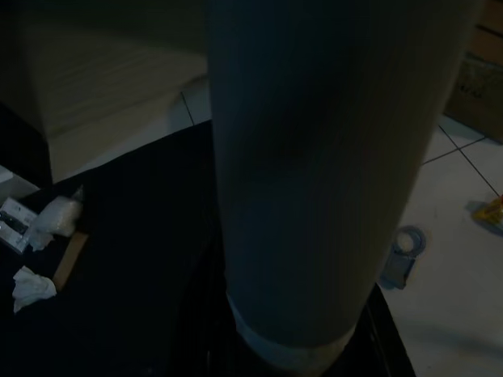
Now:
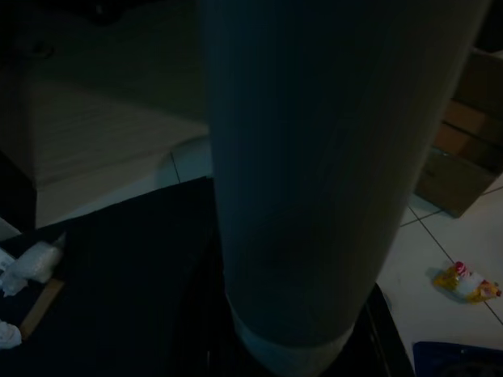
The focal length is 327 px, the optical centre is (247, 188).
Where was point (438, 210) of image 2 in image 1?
[482, 137]
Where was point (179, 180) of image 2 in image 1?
[192, 122]
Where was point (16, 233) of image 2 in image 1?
[35, 189]
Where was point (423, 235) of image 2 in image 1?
[463, 166]
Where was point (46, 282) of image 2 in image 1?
[71, 236]
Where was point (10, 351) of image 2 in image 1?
[48, 301]
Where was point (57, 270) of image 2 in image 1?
[80, 223]
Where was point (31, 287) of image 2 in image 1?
[58, 241]
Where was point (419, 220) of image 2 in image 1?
[459, 149]
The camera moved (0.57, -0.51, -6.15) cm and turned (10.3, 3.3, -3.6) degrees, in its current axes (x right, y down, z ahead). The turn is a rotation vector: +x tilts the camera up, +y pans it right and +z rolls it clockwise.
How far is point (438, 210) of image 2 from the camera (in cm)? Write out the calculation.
Same point in image 1: (482, 137)
Lens distortion: too large to triangulate
Depth ≈ 88.4 cm
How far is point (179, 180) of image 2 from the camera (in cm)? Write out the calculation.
Same point in image 1: (192, 122)
Lens distortion: small
With the camera's turn undone = (192, 122) rotated by (-10.3, -3.3, 3.6) degrees = (176, 177)
Disparity in x = 176 − 179 = -3 px, too small to triangulate
Depth ≈ 98.8 cm
